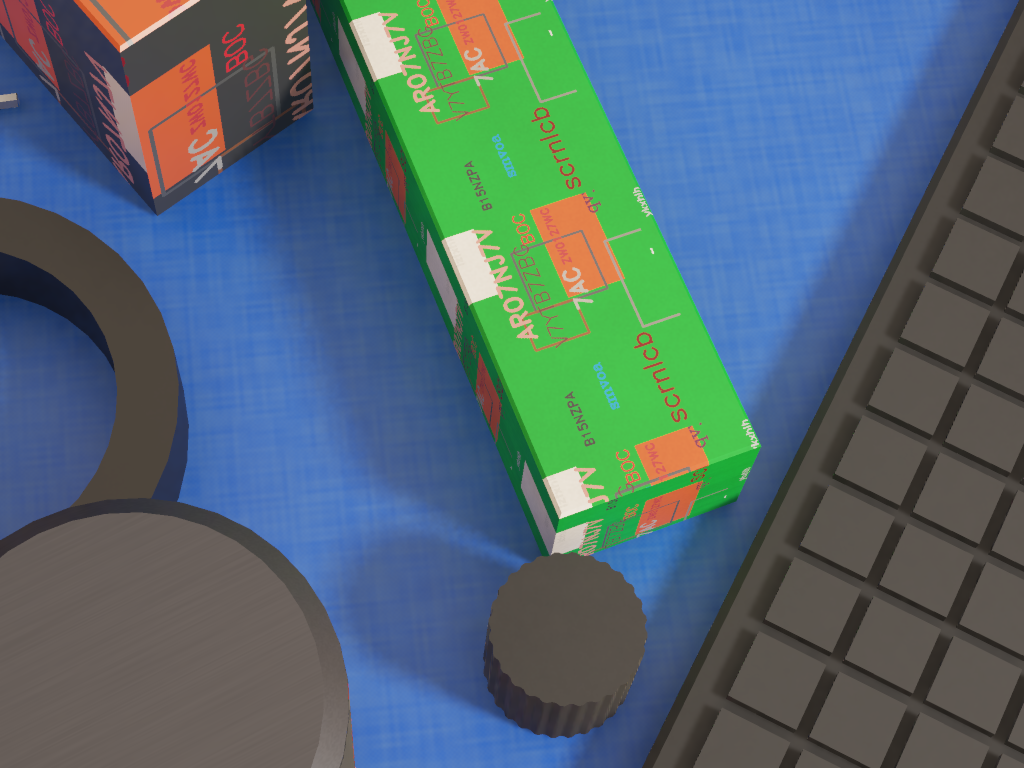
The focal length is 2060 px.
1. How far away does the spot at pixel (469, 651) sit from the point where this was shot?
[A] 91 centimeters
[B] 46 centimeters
[B]
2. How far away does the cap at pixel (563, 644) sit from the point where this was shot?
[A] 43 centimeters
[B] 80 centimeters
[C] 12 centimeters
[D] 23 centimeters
[A]
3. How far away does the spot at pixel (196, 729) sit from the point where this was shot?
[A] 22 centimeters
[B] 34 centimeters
[B]
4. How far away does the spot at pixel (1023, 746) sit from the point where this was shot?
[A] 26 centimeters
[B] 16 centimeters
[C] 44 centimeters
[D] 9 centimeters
[C]
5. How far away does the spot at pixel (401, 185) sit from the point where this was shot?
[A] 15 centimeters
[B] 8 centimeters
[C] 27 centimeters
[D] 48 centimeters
[D]
